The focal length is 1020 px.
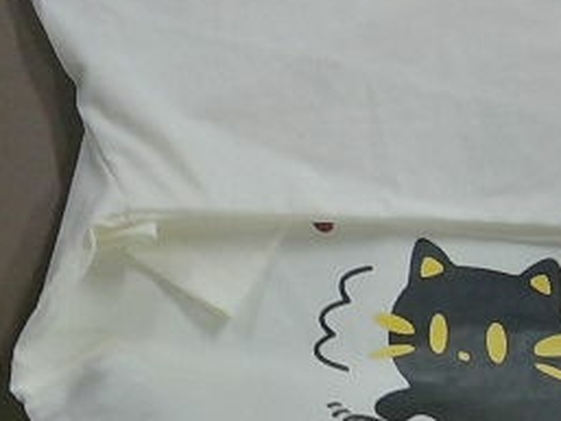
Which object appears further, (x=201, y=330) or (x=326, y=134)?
(x=326, y=134)

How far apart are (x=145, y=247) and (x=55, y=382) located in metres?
0.074

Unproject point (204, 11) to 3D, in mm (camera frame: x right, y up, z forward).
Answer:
(-37, 94, 494)

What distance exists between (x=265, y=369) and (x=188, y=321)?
0.137ft

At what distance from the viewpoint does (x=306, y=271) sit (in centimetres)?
48.3

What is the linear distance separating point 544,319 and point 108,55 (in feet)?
0.821

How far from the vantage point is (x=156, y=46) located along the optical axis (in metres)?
0.483

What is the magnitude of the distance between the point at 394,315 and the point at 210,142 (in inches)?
4.74

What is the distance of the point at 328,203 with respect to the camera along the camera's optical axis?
49.2 centimetres

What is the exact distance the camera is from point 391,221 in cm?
49.9

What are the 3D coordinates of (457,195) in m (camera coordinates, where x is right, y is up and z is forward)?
(0.088, 0.007, 0.513)

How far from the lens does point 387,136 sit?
0.508 meters

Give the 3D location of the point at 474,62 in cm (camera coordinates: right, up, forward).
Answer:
(9.8, 7.5, 53.0)

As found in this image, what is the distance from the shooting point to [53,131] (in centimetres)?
46.7

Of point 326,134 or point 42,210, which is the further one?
point 326,134

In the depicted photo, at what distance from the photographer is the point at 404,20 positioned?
1.717ft

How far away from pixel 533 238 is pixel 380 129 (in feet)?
0.317

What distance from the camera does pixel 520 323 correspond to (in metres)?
0.509

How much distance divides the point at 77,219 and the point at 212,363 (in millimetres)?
90

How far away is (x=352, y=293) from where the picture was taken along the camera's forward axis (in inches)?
19.17
